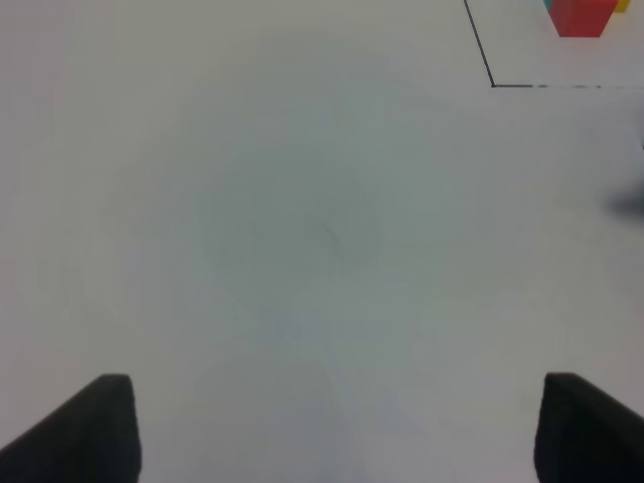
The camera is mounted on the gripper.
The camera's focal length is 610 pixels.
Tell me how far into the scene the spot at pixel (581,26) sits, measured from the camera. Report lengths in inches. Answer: About 18.8 in from the camera.
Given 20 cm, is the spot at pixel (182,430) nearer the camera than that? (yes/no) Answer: No
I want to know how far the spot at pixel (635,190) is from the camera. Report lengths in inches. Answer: The depth is 15.7 in.
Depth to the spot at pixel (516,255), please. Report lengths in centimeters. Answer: That's 36.6 cm.
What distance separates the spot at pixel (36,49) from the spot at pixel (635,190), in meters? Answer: approx 0.425 m
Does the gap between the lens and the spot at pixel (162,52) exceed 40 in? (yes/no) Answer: No
